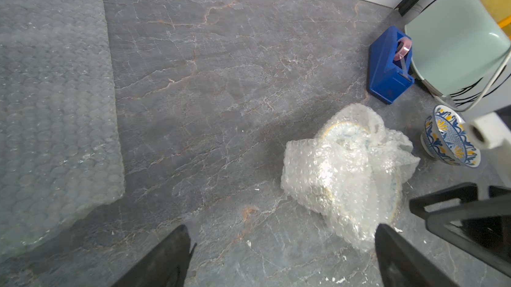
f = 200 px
1. Are my fingertips within 20 inches of the bubble wrap sheet at (56,174)?
yes
2. Sideways, where's the blue-patterned bowl at (441,142) compared to the fingertips (inches)?
11.1 inches right
3. Would the gripper still be short of the blue-patterned bowl at (441,142) after advancing 4.7 inches in the direction it points?
yes
